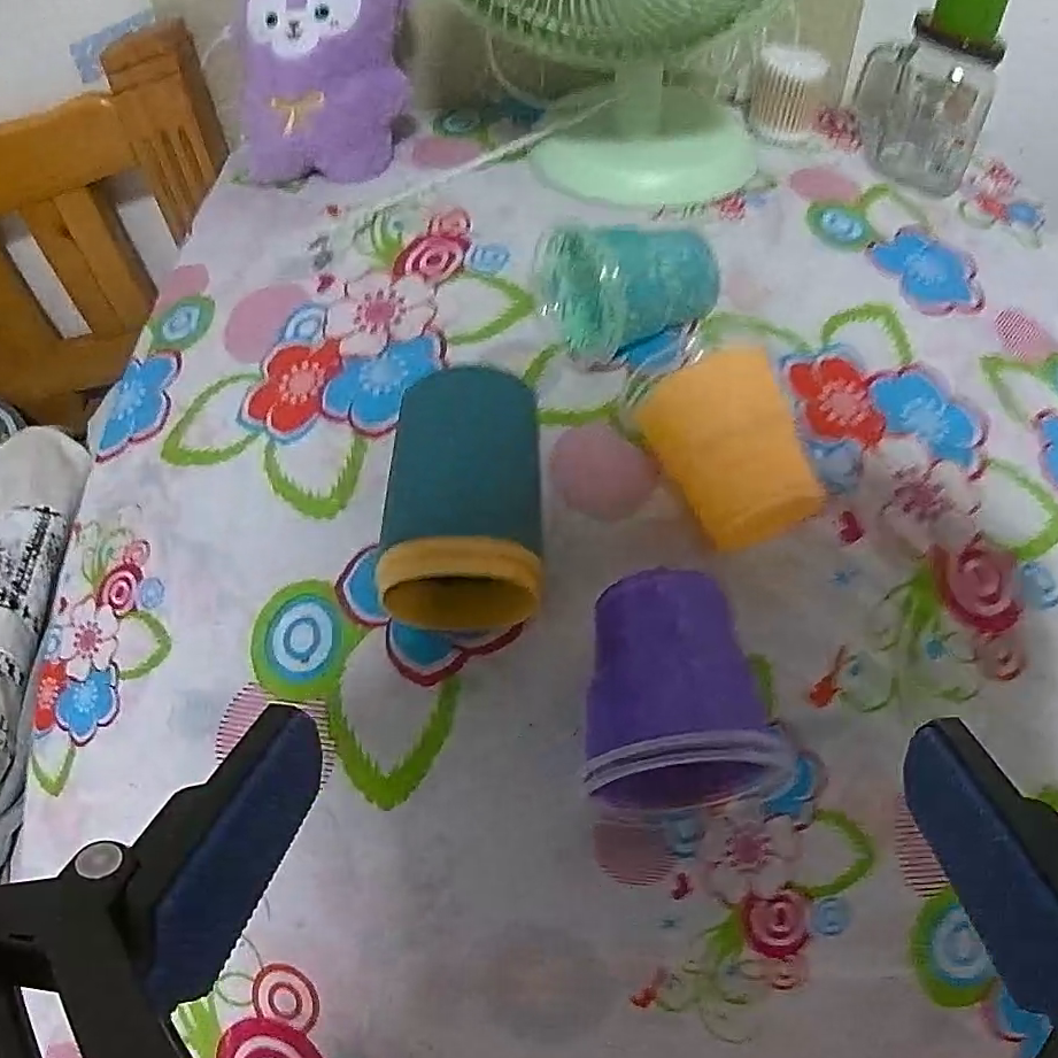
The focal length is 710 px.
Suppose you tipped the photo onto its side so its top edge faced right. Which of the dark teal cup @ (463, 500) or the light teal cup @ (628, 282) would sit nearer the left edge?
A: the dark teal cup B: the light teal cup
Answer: A: the dark teal cup
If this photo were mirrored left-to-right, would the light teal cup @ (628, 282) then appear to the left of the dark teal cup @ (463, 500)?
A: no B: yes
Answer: B: yes
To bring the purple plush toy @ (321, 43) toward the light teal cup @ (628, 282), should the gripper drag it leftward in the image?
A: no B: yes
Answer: A: no
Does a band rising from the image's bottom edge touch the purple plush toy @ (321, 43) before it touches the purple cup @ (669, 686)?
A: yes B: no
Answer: B: no
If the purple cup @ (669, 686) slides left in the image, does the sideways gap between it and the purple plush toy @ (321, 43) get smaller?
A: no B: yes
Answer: B: yes
